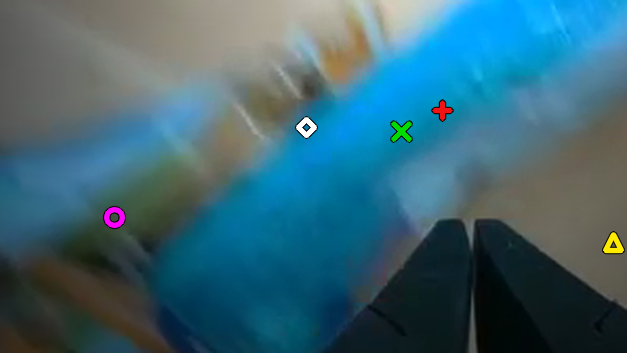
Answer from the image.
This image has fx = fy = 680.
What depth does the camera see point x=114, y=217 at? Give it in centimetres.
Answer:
12.9
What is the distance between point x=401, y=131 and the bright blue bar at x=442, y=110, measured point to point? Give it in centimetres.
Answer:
0.8
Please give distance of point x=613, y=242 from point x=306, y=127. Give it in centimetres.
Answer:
6.1
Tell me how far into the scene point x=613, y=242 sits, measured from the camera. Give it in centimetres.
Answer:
12.2
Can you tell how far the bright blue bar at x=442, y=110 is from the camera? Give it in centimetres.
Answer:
10.9
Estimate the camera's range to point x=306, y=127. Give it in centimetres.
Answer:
11.4
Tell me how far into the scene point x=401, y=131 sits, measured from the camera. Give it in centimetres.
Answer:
10.9
